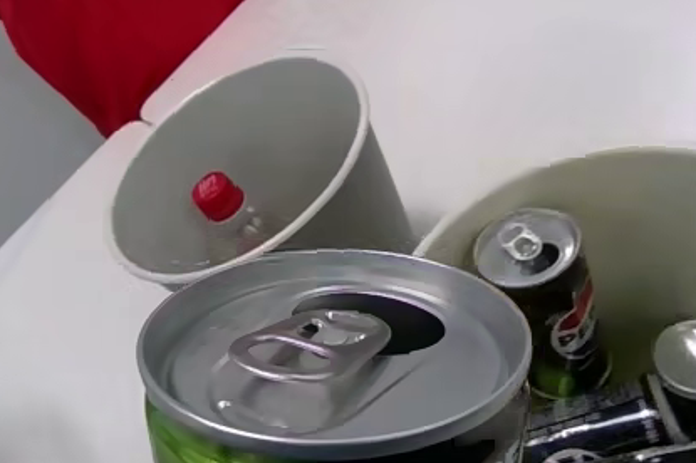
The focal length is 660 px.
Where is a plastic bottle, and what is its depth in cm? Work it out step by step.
Location: (223, 203)
Opposite edges: (213, 226), (245, 200)
Size in pixels = sqrt((245 - 213)**2 + (226 - 200)**2) = 41 px
Real size ~ 3.1 cm
Depth = focal length * real size / size in pixels = 660 * 3.1 / 41 = 49.9 cm
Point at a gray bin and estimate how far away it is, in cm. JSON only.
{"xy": [302, 140], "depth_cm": 55.3}
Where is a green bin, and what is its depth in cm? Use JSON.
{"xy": [648, 207], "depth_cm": 33.6}
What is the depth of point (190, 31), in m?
1.079
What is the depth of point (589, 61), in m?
0.680
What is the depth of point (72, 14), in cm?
101.0
